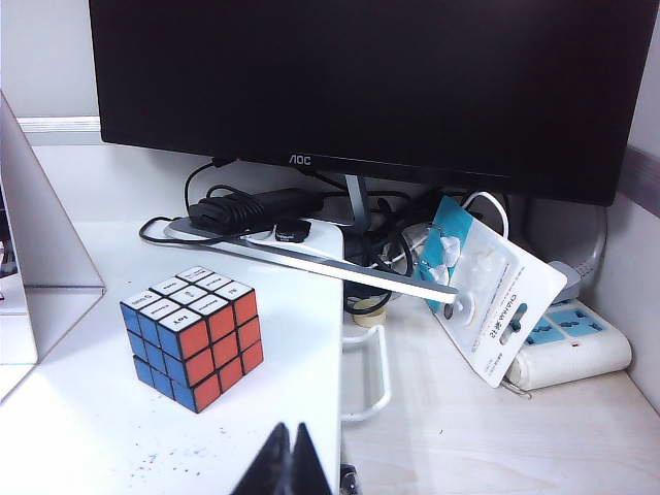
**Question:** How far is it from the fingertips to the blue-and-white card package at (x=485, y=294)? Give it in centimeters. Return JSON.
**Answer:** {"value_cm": 32.6}

